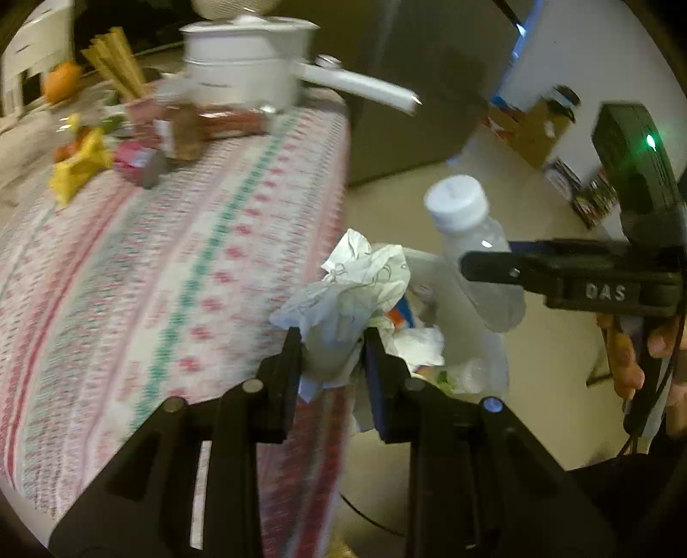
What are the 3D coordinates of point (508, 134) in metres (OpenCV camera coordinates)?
(1.525, -1.175, 1.691)

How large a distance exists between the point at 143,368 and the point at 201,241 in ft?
0.450

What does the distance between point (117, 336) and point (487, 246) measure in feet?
0.963

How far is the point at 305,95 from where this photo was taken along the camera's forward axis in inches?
18.27

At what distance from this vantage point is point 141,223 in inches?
9.36

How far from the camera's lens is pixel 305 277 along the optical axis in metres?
0.245

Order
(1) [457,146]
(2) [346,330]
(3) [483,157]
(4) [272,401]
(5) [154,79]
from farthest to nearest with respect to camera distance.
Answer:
(3) [483,157] > (1) [457,146] > (5) [154,79] > (2) [346,330] > (4) [272,401]

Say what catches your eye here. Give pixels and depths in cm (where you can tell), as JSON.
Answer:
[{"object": "yellow wrapper", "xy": [80, 165]}, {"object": "worktop", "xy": [180, 266], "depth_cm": 22.2}, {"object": "small red can", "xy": [138, 163], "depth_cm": 23.4}, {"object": "jar", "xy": [178, 129], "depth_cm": 24.8}, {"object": "crumpled paper wad", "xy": [357, 283], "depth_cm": 11.4}, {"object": "white pot", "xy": [247, 60], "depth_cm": 28.4}]

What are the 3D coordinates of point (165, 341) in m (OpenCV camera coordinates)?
(-0.139, 0.059, 0.181)

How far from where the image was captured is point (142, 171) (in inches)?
9.43

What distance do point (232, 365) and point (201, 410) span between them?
12.6cm

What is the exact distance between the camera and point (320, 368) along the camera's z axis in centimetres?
10.9

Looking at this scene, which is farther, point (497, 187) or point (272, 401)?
point (497, 187)

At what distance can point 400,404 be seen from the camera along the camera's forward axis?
0.231 ft

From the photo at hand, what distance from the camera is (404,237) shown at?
2.476 feet

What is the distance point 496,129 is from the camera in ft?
5.772

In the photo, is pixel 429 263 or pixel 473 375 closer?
pixel 473 375

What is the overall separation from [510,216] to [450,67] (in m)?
0.762
